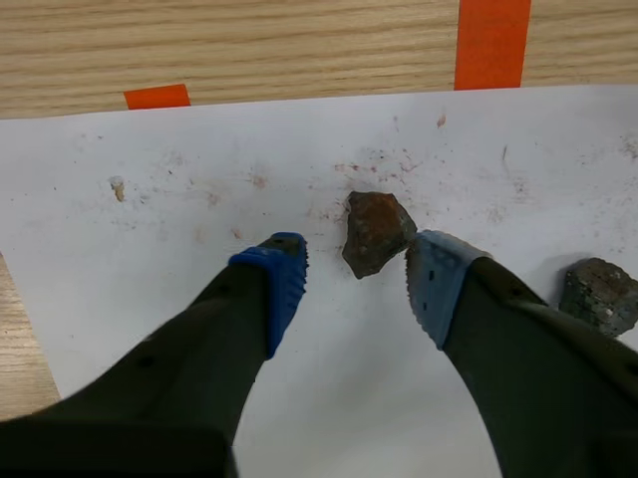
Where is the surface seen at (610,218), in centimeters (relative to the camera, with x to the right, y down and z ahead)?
(10.1, -1.0, 13.6)

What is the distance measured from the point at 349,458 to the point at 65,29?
20.2 cm

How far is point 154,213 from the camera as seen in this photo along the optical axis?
0.453ft

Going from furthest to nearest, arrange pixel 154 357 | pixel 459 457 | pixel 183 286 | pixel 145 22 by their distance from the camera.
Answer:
pixel 459 457
pixel 183 286
pixel 145 22
pixel 154 357

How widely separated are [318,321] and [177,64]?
0.335ft

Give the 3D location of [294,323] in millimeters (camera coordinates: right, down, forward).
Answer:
(-11, 31, 156)

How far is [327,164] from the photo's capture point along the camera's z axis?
0.428 ft

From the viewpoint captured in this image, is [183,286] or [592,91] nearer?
[592,91]

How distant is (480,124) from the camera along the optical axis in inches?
4.90

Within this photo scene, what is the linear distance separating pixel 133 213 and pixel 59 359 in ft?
0.26

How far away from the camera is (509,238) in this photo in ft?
0.46

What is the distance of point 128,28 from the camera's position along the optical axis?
0.12m

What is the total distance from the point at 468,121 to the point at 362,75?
0.04 meters

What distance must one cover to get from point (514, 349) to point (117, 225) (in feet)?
0.43

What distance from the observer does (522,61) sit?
0.12 metres

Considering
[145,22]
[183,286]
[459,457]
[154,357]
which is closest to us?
[154,357]

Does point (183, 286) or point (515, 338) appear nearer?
point (515, 338)

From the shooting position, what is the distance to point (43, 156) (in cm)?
13.1

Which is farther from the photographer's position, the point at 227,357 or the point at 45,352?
the point at 45,352

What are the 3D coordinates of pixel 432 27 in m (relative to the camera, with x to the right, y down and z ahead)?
(0.032, -0.065, 0.115)

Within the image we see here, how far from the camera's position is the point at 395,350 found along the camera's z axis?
160 mm

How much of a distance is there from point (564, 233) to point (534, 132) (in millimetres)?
39

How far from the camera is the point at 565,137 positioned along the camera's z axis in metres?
0.12
